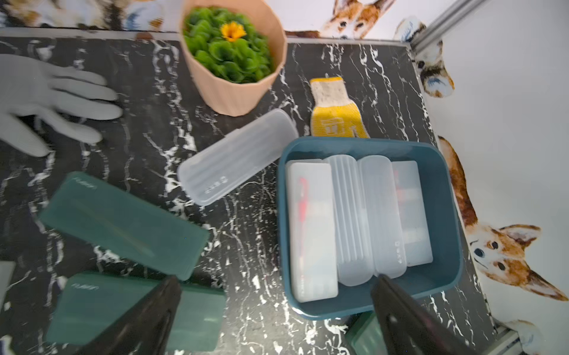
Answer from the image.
The separation between the fingertips and the whole yellow glove measures 38 centimeters.
In the pointing direction, the distance still to close between the jaws and the plant pot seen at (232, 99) is 23 centimeters.
Getting the TCP in line with the plant pot takes 6 centimeters left and 5 centimeters up.
To bring the tool in line with the teal storage box seen at (427, 279), nudge it right.
